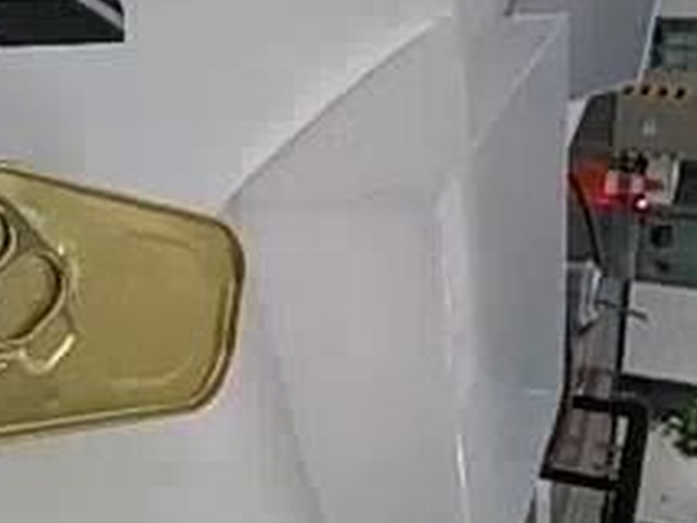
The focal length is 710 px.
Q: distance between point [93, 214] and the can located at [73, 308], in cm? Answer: 2.2 cm
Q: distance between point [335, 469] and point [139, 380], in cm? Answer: 19.7 cm
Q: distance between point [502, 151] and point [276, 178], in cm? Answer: 25.5 cm
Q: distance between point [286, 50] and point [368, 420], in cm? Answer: 17.0 cm
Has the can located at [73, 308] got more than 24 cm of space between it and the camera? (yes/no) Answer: no
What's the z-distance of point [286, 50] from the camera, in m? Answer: 0.324 m
